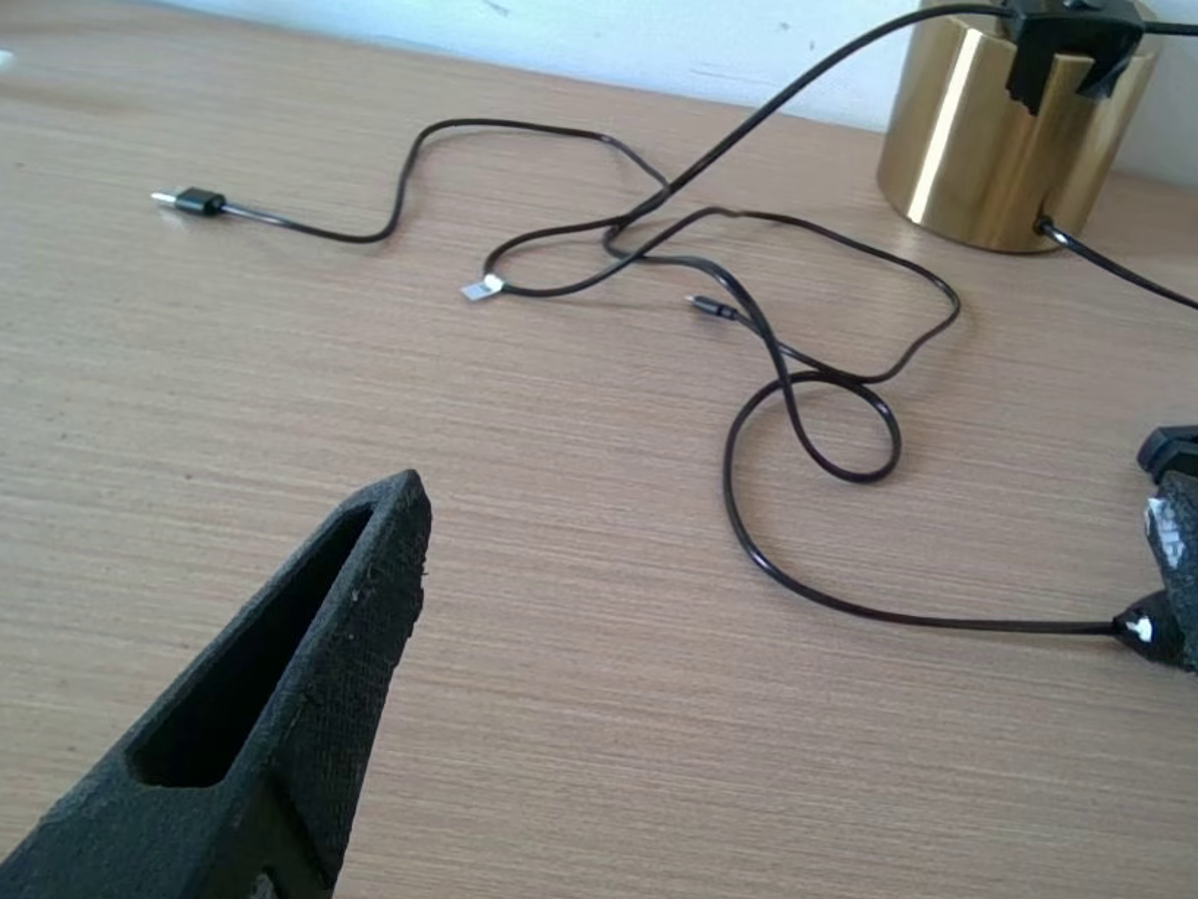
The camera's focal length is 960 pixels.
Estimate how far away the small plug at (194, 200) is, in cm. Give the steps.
Physical size ≈ 3.4 cm
Opposite edges: (151, 194), (224, 205)
Size in the image = √((224 - 151)² + (205 - 194)²) = 74 px
Depth = focal length · physical size / size in the image = 960 · 3.4 / 74 = 44.1 cm
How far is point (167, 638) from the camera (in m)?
0.30
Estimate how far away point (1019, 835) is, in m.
0.30
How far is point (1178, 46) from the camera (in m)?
0.54
